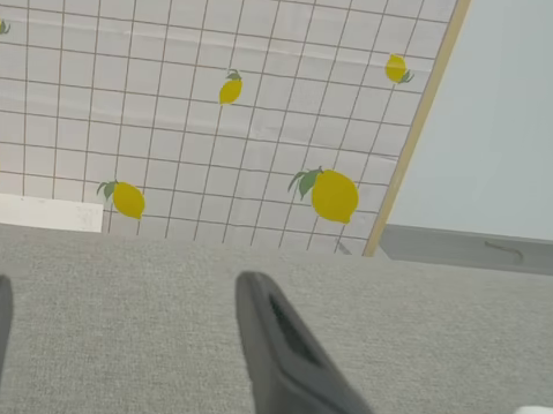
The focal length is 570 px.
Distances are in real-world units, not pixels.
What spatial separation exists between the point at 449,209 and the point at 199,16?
0.689 meters

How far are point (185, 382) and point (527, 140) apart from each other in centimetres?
110.1

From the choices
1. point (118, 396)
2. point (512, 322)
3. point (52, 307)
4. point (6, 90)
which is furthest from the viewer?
point (6, 90)

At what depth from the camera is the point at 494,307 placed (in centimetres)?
43.7

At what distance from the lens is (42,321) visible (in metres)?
0.294

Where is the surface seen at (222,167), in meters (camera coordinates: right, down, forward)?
(-0.088, -0.066, 0.938)

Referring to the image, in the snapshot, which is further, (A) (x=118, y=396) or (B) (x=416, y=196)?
(B) (x=416, y=196)

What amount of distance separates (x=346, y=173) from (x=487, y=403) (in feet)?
2.233

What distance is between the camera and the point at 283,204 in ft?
3.257

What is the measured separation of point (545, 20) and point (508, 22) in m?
0.062

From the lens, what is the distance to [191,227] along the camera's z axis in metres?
0.968

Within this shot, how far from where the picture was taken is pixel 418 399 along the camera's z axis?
1.043 feet

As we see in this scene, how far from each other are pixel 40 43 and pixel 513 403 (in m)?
0.725

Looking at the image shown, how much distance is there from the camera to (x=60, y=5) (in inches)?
30.17

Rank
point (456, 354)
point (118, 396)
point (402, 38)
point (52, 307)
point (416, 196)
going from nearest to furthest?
point (118, 396) < point (52, 307) < point (456, 354) < point (402, 38) < point (416, 196)

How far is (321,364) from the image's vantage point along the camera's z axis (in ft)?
0.321

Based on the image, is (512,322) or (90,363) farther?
(512,322)

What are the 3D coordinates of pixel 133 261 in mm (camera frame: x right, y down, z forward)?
(-96, 36, 379)

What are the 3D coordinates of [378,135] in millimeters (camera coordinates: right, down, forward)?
(148, -111, 976)

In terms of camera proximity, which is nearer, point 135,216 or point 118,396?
point 118,396

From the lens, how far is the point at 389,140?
98.4 cm

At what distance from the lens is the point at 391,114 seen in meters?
0.966

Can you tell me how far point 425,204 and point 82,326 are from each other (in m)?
1.037
